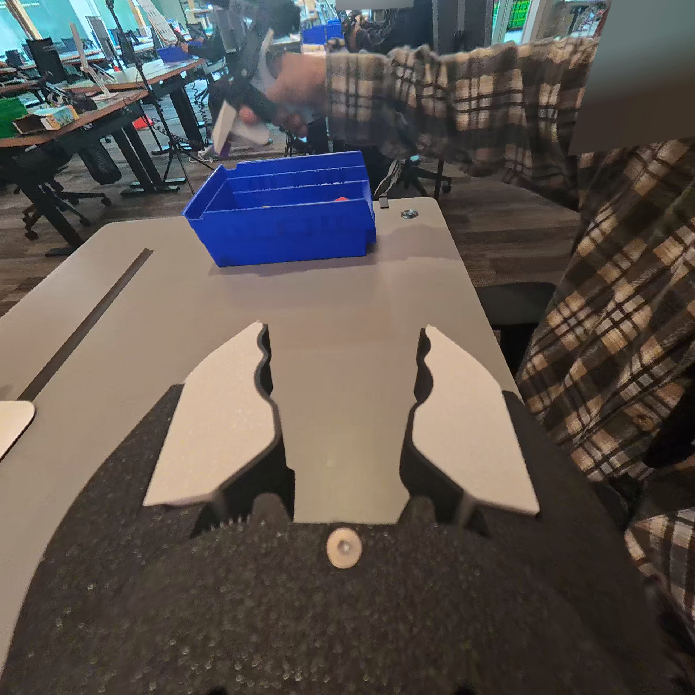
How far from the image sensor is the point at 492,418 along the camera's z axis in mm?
80

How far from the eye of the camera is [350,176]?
1.911ft

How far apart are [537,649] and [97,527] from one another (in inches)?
2.94

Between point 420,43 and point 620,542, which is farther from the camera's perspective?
point 420,43

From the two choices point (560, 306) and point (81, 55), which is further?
point (81, 55)

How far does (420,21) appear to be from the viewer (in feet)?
4.157

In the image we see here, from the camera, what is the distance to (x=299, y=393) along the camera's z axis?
335 millimetres

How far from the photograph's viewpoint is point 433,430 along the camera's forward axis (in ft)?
0.248

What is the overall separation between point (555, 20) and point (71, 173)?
5204 millimetres

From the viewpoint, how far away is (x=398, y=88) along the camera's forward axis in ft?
1.164

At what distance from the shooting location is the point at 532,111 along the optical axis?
0.334 meters

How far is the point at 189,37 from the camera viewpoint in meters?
3.254

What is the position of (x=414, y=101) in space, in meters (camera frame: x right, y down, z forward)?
(0.083, -0.304, 0.360)

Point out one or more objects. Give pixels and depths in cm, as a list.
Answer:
- blue box [286, 229]: 45.8 cm
- grey table [338, 286]: 45.8 cm

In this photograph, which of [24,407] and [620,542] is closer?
[620,542]

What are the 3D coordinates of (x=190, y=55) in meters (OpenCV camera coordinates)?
(-1.636, -3.050, 3.046)

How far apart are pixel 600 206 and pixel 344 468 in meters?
0.374

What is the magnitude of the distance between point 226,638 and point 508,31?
572.8 centimetres
